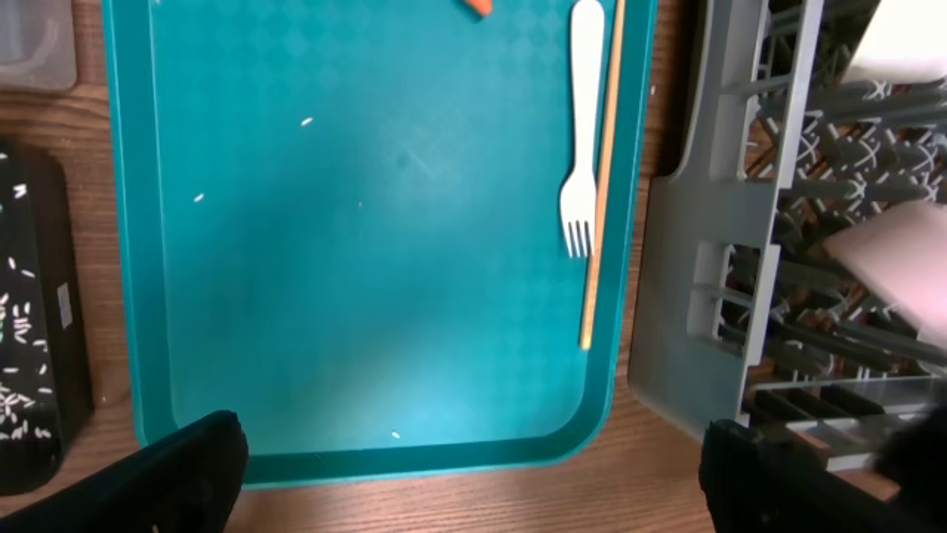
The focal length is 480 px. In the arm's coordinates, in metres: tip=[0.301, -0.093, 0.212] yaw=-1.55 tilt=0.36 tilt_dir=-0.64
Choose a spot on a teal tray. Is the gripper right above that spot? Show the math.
Teal tray: at (352, 280)
Where the gripper would land: (395, 263)
Gap right in the image: about -0.026 m
Gap up in the image: about -0.009 m
Image right, in the arm's axes = (cos(yaw), sin(yaw)) = (cos(-1.55), sin(-1.55)) = (0.021, -1.000)
Image up, in the arm's axes = (-sin(yaw), cos(yaw)) = (1.000, 0.021)
Move = gap right * image right + gap up * image up = -0.026 * (0.021, -1.000) + (-0.009) * (1.000, 0.021) = (-0.010, 0.026) m
Goal = tip + move = (0.301, -0.093) + (-0.010, 0.026) = (0.291, -0.067) m
Length of the move = sqrt((-0.010)^2 + 0.026^2) = 0.028 m
Lined up (within 0.02 m)? 0.028 >= 0.02, so no
